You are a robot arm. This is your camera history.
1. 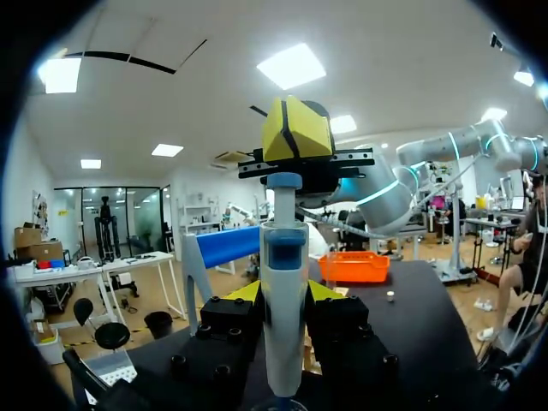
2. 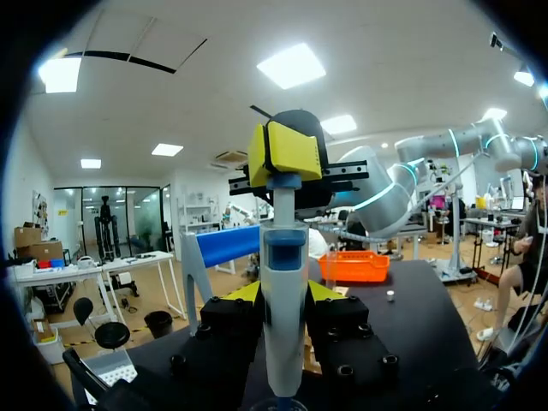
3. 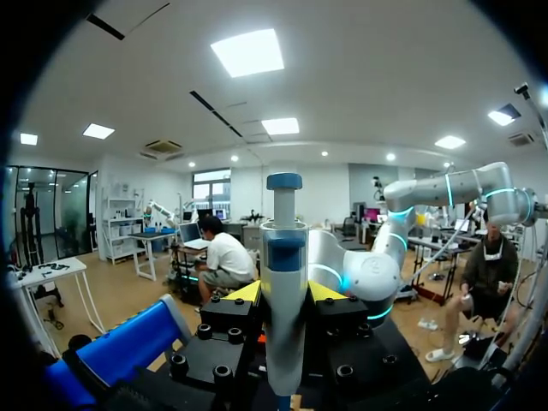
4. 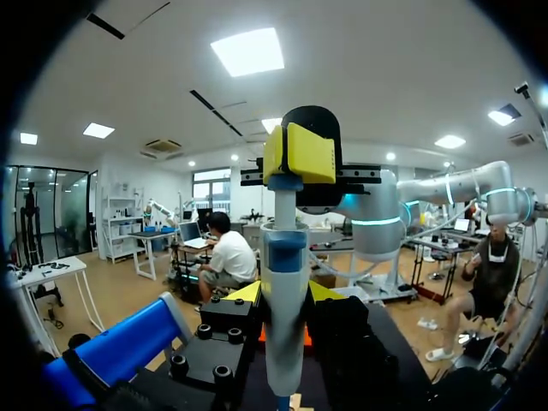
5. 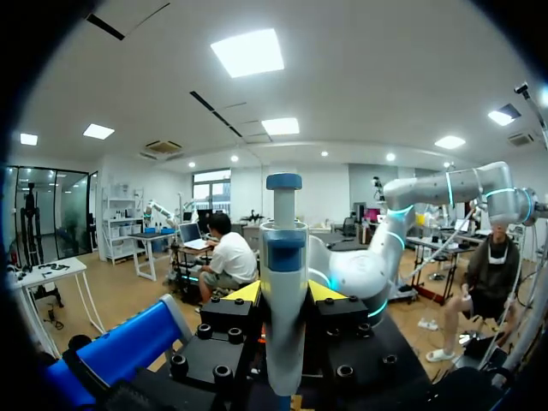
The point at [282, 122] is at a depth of 2.75 meters.
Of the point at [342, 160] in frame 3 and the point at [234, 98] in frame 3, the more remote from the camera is the point at [342, 160] in frame 3.
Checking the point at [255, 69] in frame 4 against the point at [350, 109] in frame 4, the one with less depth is the point at [255, 69] in frame 4.
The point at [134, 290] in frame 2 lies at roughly 1.91 meters from the camera.
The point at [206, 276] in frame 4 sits 1.65 meters from the camera.
